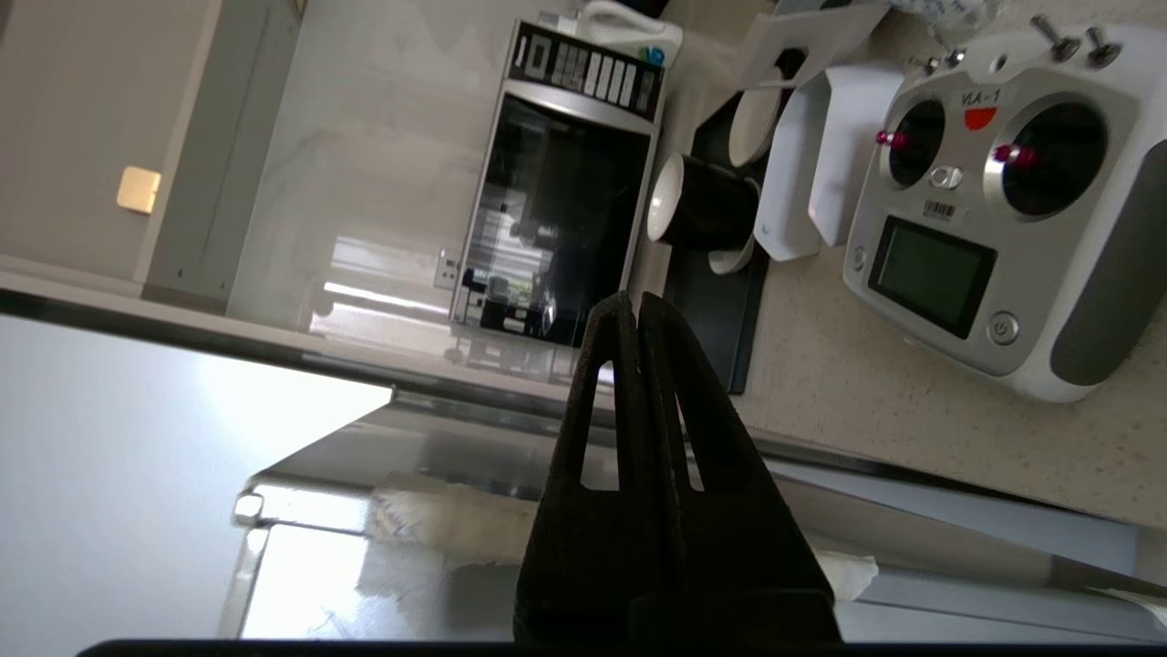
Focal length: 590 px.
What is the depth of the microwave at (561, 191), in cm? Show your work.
Actual size ~ 50.7 cm
Opposite edges: (528, 336), (596, 46)
Apparent size = sqrt((596 - 528)**2 + (336 - 46)**2) = 298 px
Depth = focal length * actual size / apparent size = 590 * 50.7 / 298 = 100.4 cm
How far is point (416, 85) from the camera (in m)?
1.42
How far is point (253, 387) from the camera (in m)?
0.65
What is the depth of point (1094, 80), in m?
0.25
